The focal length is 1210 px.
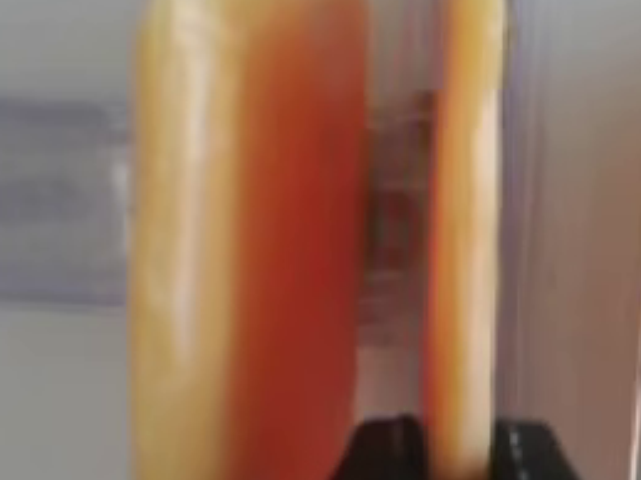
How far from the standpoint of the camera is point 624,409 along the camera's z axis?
199 millimetres

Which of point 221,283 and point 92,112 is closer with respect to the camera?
point 221,283

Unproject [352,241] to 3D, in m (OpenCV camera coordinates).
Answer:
(0.005, 0.000, 0.178)

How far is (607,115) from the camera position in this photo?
0.615 ft

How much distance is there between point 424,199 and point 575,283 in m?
0.029

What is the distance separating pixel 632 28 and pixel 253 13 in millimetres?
94

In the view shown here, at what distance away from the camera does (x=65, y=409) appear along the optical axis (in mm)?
219

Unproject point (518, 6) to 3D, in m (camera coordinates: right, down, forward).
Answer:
(0.031, -0.036, 0.185)

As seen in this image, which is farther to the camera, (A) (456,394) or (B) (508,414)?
(B) (508,414)

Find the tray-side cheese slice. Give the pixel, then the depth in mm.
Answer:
[461,149], 102 mm

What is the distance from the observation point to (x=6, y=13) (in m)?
0.201

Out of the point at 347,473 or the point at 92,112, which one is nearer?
the point at 347,473

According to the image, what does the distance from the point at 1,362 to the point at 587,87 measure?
0.111 meters

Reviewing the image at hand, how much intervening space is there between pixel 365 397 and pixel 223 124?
0.356 feet

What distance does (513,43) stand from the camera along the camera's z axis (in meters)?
0.187

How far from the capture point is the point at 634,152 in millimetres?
188

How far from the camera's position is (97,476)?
221 mm

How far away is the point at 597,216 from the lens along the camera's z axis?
192 millimetres
